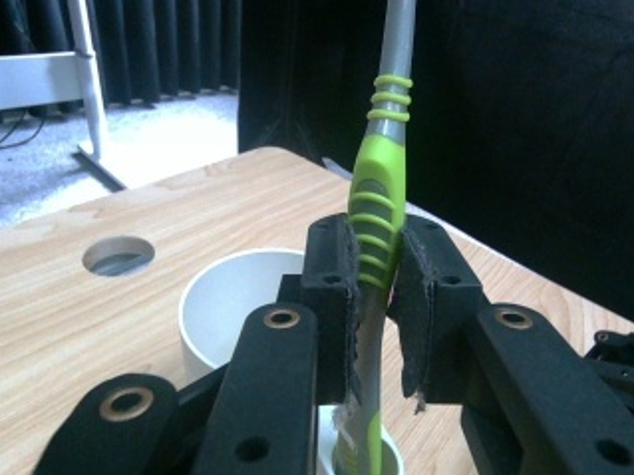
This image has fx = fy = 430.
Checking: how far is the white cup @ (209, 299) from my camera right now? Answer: Around 19 centimetres
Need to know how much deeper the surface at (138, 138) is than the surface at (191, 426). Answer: Around 176 centimetres
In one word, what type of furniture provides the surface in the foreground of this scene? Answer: Table
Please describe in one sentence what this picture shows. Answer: A black two-fingered gripper holds a slender green and grey item resembling a toothbrush above a wooden tabletop on which a white cup stands.
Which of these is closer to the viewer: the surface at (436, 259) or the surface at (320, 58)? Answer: The surface at (436, 259)
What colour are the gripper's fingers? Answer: The gripper's fingers are black.
